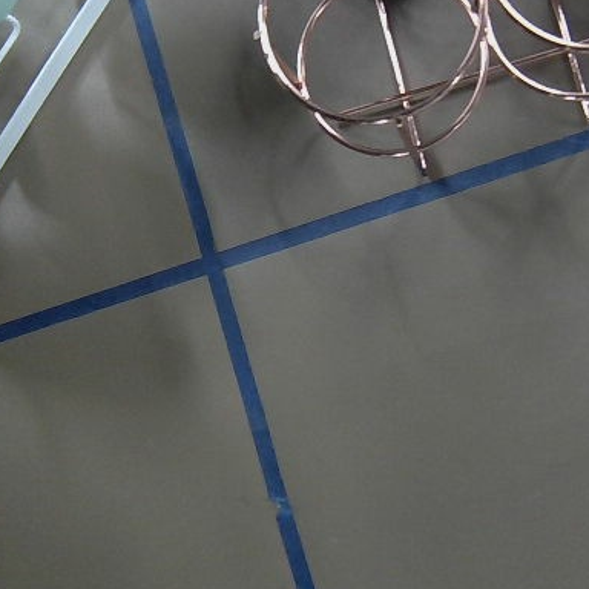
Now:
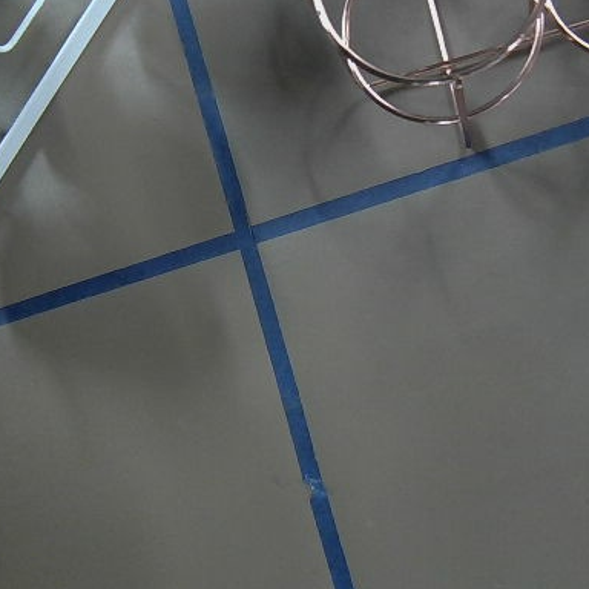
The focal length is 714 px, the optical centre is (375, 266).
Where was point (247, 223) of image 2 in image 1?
[214, 249]
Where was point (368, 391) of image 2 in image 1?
[331, 412]
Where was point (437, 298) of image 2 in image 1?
[397, 321]
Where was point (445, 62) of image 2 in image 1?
[402, 94]
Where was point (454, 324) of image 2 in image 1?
[413, 346]
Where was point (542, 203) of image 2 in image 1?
[496, 229]
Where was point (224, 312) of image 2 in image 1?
[192, 336]
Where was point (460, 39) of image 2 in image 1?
[417, 72]
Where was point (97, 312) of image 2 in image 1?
[69, 336]
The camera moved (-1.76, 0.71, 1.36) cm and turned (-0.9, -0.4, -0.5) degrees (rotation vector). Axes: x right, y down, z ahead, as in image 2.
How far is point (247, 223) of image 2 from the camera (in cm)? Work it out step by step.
Same point in image 1: (214, 249)
Lens distortion: small
Without the rotation = (214, 249) rotated by (0.9, 0.4, 0.5) degrees = (219, 236)
Parallax in x = 219 − 247 = -28 px
Pixels from centre = 219 − 375 = -156 px
Depth = (focal length × move right − pixels from centre × move ahead) / parallax = (714 × (-1.76) − (-156) × 1.36) / (-28) = (-1256.64 − (-212.16)) / (-28) = -1044.48 / (-28) = 37.3 cm
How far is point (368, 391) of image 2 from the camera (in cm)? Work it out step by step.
Same point in image 1: (331, 412)
Lens distortion: small
Without the rotation = (331, 412) rotated by (0.9, 0.4, 0.5) degrees = (335, 400)
Parallax in x = 335 − 368 = -33 px
Pixels from centre = 335 − 375 = -40 px
Depth = (focal length × move right − pixels from centre × move ahead) / parallax = (714 × (-1.76) − (-40) × 1.36) / (-33) = (-1256.64 − (-54.4)) / (-33) = -1202.24 / (-33) = 36.4 cm
